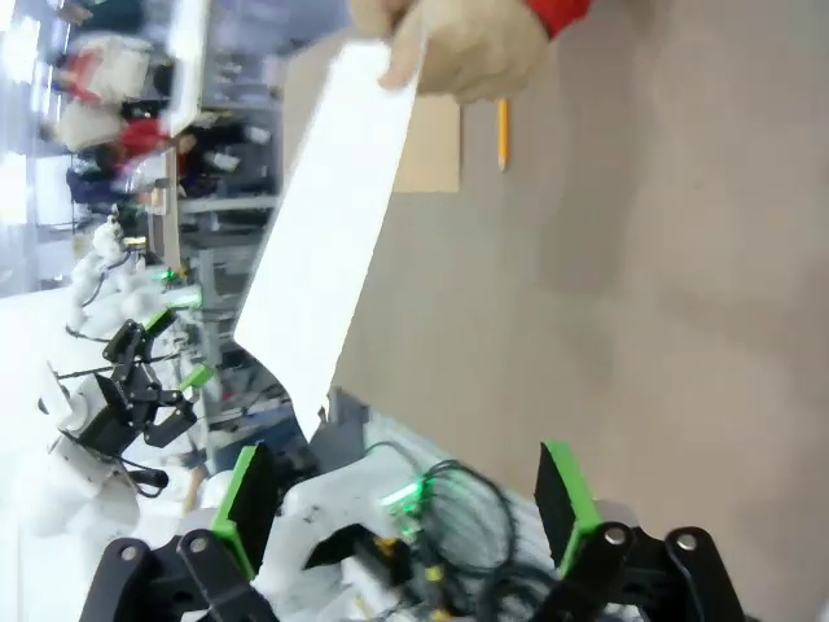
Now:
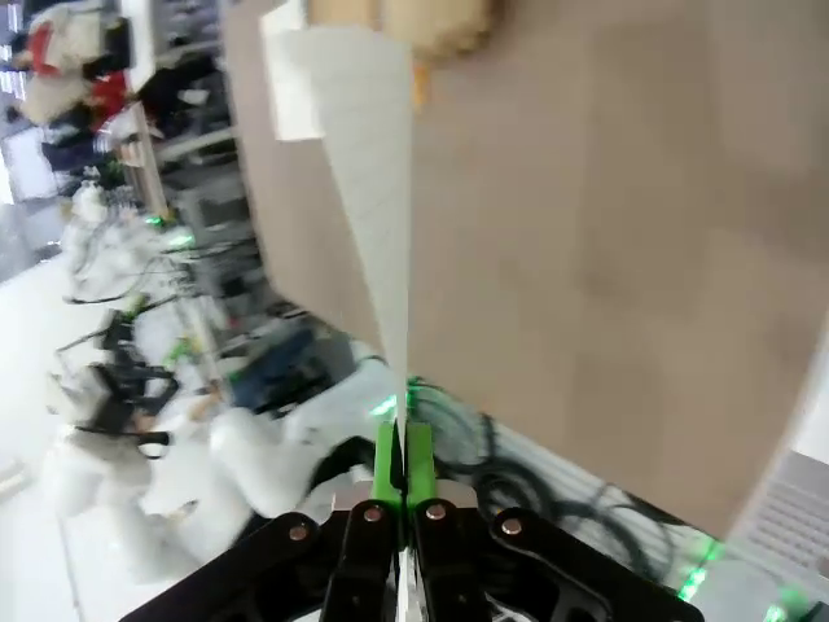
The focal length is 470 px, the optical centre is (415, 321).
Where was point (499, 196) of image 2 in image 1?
[591, 258]
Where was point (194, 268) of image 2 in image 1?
[199, 331]
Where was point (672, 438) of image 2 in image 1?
[756, 522]
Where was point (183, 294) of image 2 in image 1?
[185, 354]
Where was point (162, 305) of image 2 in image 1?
[163, 360]
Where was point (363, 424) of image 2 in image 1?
[369, 512]
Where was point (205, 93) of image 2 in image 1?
[235, 160]
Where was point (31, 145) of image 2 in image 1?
[56, 171]
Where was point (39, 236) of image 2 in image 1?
[45, 268]
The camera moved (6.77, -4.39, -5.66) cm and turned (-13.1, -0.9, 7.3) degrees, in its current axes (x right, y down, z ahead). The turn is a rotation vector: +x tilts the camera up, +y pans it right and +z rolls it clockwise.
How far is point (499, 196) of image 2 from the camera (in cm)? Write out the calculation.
Match in image 1: (591, 258)
Lens distortion: too large to triangulate
Estimated depth ≈ 41.1 cm
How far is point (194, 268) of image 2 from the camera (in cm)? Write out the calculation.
Match in image 1: (199, 331)
Lens distortion: too large to triangulate
Estimated depth ≈ 227.2 cm
